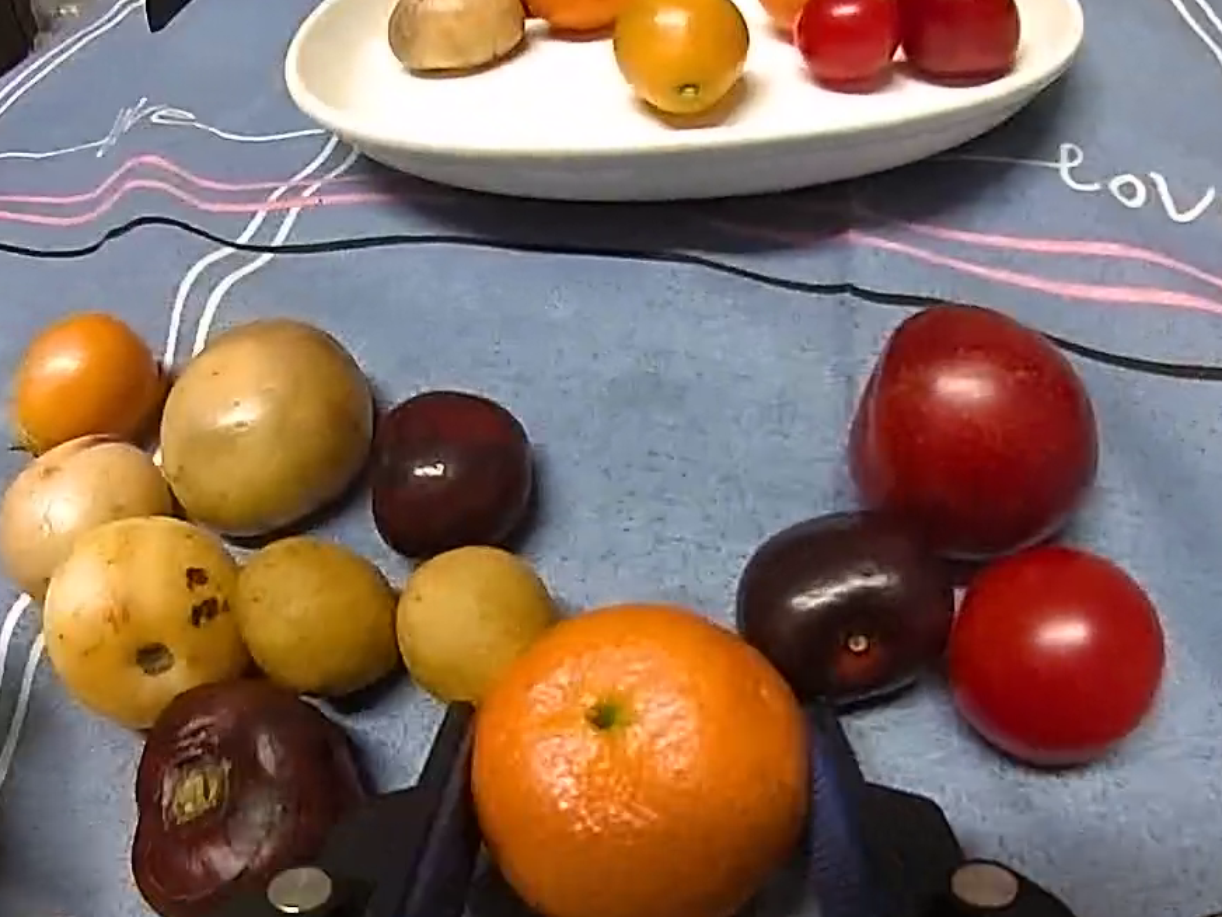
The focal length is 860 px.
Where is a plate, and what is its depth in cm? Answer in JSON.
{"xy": [552, 118], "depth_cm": 23.5}
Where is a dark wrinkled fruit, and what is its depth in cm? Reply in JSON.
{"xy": [840, 599], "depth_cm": 11.8}
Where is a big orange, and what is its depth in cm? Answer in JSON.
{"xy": [638, 752], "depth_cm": 9.5}
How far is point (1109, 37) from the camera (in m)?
0.24
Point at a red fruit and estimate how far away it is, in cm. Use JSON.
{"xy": [973, 429], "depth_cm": 11.7}
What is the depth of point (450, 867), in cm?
9.1
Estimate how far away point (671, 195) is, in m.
0.19
